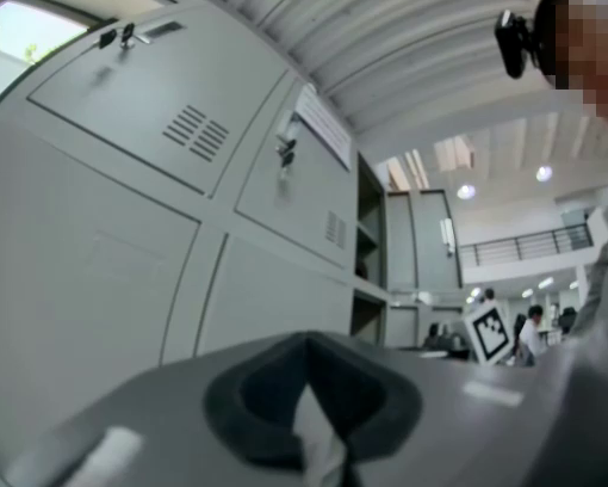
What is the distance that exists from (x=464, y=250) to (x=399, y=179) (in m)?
3.426

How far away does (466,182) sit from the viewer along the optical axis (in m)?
4.080

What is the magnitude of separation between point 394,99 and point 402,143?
1.291 ft

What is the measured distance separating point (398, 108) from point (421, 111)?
0.746 ft

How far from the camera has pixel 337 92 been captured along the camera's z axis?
1.247m

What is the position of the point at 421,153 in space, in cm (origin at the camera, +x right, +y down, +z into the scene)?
(300.5, -231.8, 383.9)

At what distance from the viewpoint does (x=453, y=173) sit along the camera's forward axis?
407.0 cm

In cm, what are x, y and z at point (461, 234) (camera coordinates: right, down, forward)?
(523.3, -30.3, 481.3)

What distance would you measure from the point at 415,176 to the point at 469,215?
2.449 m

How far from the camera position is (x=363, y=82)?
1.123 m

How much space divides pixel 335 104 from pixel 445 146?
3986mm

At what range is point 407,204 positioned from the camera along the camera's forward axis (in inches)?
26.43

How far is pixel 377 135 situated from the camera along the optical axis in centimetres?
134.0

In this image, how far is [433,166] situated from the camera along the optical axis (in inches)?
161.24

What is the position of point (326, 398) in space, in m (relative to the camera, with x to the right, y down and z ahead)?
(0.012, 0.088, 0.083)

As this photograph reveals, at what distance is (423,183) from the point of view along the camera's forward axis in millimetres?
4427

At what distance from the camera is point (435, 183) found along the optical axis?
457.5 cm

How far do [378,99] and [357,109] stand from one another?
0.680 feet
